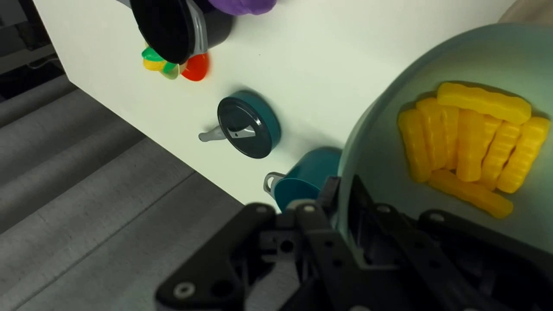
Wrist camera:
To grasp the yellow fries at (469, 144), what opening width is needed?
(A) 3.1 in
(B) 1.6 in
A
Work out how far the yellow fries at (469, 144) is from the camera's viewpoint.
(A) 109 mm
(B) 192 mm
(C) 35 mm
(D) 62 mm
B
